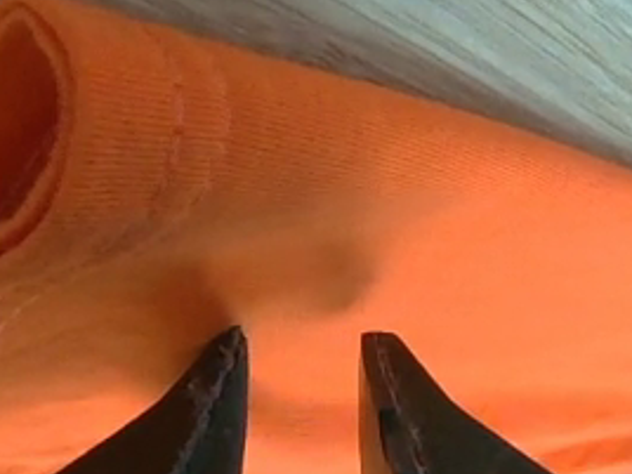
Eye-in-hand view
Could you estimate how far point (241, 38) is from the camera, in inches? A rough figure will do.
4 in

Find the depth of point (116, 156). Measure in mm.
96 mm

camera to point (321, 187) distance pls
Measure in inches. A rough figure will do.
5 in

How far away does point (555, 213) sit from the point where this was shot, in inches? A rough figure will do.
6 in

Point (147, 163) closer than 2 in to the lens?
no

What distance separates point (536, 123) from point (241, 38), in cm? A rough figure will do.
6 cm

